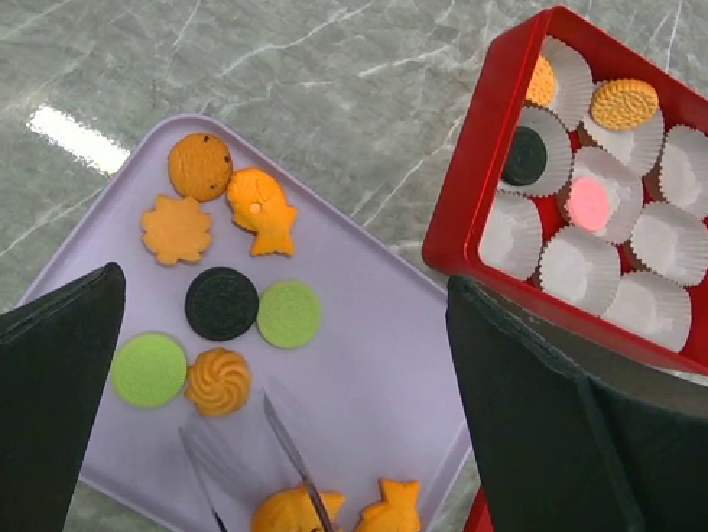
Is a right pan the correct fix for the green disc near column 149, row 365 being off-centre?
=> No.
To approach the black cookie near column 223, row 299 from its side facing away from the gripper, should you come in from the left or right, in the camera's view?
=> Left.
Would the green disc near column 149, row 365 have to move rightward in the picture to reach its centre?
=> Yes.
